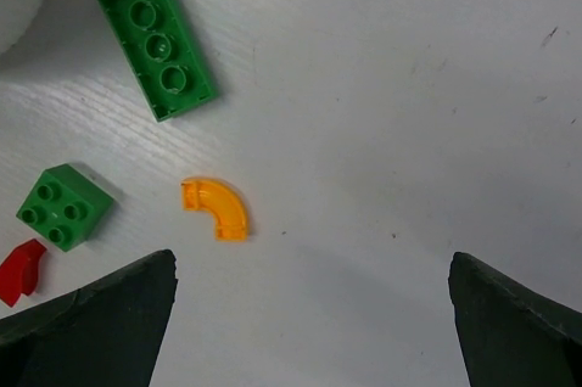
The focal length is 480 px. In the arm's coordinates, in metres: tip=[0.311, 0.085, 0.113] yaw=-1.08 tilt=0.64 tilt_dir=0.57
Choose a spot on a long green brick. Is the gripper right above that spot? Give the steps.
Long green brick: pixel (157, 43)
Going straight down, the gripper lands at: (331, 192)
Gap right in the image ≈ -0.083 m
Gap up in the image ≈ 0.074 m
Image right, in the arm's axes = (cos(yaw), sin(yaw)) = (cos(-1.08), sin(-1.08)) = (0.471, -0.882)
Image up, in the arm's axes = (-sin(yaw), cos(yaw)) = (0.882, 0.471)
Move = gap right × image right + gap up × image up = -0.083 × (0.471, -0.882) + 0.074 × (0.882, 0.471) = (0.026, 0.108) m
Target = tip + move = (0.311, 0.085) + (0.026, 0.108) = (0.337, 0.193) m
Distance to move = √(0.026² + 0.108²) = 0.111 m
Lined up (within 0.02 m)? 0.111 ≥ 0.02, so no
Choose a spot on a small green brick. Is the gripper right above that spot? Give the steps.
Small green brick: pixel (66, 207)
Going straight down, the gripper lands at: (331, 192)
Gap right in the image ≈ -0.132 m
Gap up in the image ≈ -0.005 m
Image right, in the arm's axes = (cos(yaw), sin(yaw)) = (cos(-1.08), sin(-1.08)) = (0.471, -0.882)
Image up, in the arm's axes = (-sin(yaw), cos(yaw)) = (0.882, 0.471)
Move = gap right × image right + gap up × image up = -0.132 × (0.471, -0.882) + (-0.005) × (0.882, 0.471) = (-0.067, 0.114) m
Target = tip + move = (0.311, 0.085) + (-0.067, 0.114) = (0.244, 0.199) m
Distance to move = √((-0.067)² + 0.114²) = 0.132 m
Lined up (within 0.02 m)? 0.132 ≥ 0.02, so no
